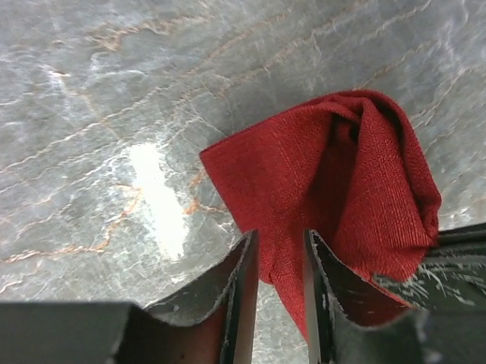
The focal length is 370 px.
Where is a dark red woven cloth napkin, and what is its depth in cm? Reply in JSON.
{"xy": [333, 165], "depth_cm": 16.1}
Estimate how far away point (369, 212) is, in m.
0.13
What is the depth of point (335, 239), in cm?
14.7
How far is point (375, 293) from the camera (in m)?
0.09
